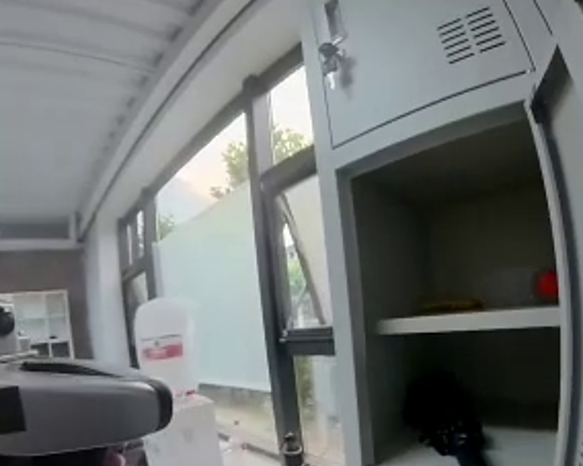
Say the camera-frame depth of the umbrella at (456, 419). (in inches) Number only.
14.2
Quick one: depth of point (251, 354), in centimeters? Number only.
168.1
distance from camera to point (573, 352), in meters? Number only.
0.205
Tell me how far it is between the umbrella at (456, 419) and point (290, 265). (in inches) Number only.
49.7
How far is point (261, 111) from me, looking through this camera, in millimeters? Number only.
1838
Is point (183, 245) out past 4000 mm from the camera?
No.
